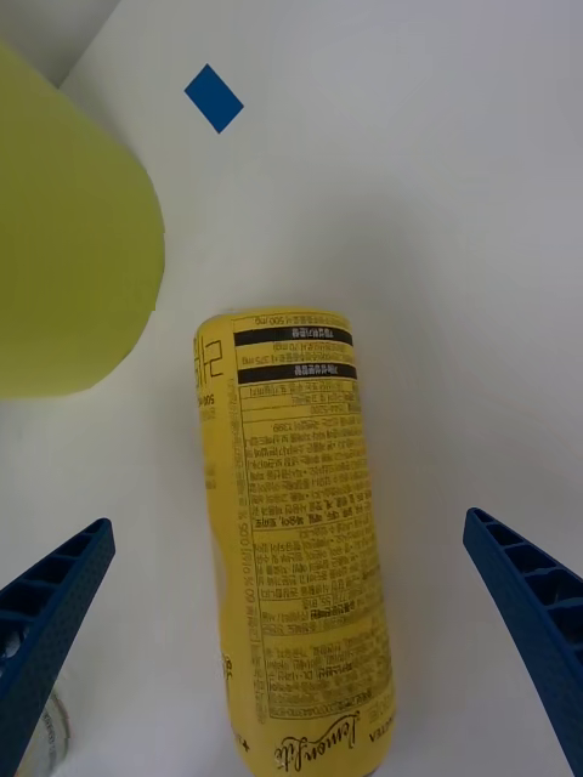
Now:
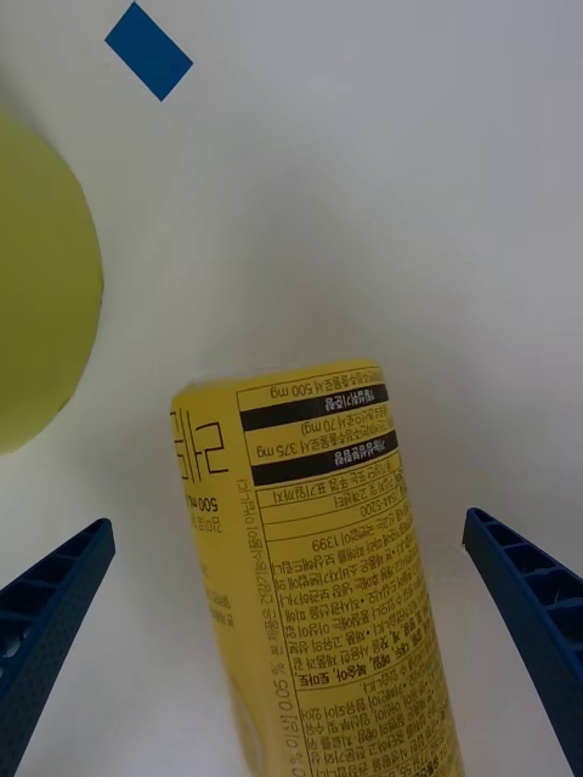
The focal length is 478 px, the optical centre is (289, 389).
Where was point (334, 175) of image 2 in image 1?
[338, 188]
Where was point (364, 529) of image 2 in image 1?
[312, 423]
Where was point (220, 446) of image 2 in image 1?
[219, 357]
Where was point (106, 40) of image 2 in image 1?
[185, 91]
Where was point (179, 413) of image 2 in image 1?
[197, 338]
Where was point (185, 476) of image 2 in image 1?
[197, 385]
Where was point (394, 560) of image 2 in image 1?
[334, 451]
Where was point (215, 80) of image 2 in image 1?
[258, 118]
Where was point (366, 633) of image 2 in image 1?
[305, 495]
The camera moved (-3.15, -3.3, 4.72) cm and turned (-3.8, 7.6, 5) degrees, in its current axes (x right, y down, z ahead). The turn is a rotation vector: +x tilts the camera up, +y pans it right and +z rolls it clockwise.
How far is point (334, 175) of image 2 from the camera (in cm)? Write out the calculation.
Match in image 1: (338, 188)
Lens distortion: small
Without the rotation = (338, 188) rotated by (3.8, -7.6, -5) degrees = (255, 149)
Parallax in x = 255 − 334 = -79 px
Pixels from centre = 255 − 289 = -34 px
Depth = (focal length × move right − pixels from centre × move ahead) / parallax = (478 × (-3.15) − (-34) × 4.72) / (-79) = (-1505.7 − (-160.48)) / (-79) = -1345.22 / (-79) = 17.0 cm
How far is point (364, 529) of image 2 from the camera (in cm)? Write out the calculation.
Match in image 1: (312, 423)
Lens distortion: small
Without the rotation = (312, 423) rotated by (3.8, -7.6, -5) degrees = (250, 392)
Parallax in y = 392 − 529 = -137 px
Pixels from centre = 392 − 389 = 3 px
Depth = (focal length × move down − pixels from centre × move ahead) / parallax = (478 × (-3.3) − 3 × 4.72) / (-137) = (-1577.4 − 14.16) / (-137) = -1591.56 / (-137) = 11.6 cm
